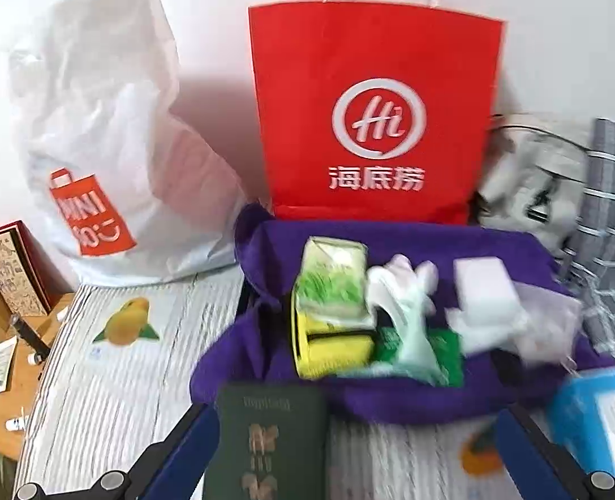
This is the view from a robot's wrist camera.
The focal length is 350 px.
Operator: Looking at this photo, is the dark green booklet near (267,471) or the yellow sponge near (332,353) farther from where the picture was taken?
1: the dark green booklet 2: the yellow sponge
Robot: 2
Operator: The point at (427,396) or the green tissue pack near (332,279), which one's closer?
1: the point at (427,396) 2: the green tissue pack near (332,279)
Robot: 1
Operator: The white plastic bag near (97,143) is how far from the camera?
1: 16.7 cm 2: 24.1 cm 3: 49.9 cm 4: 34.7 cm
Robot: 2
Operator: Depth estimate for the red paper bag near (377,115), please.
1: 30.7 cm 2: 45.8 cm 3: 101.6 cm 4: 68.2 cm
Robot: 1
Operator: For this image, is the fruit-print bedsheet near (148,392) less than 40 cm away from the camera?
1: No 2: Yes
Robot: 2
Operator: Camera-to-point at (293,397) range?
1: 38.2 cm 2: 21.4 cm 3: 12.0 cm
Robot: 2
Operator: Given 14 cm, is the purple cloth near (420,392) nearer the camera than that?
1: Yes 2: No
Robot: 2
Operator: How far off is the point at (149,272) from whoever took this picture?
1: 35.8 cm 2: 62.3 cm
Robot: 1
